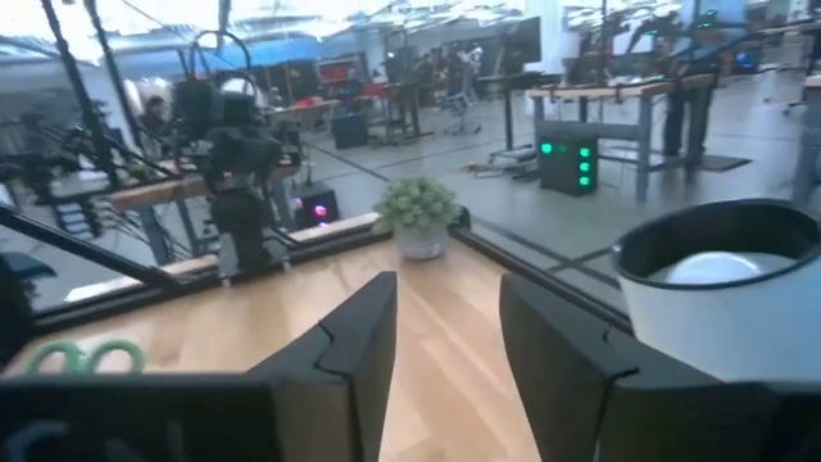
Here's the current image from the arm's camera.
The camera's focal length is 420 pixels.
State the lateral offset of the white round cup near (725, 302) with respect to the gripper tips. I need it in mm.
150 millimeters to the right

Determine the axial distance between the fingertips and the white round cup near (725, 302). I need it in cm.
8.9 centimeters

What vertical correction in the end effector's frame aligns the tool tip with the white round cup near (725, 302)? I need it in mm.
52 millimeters down

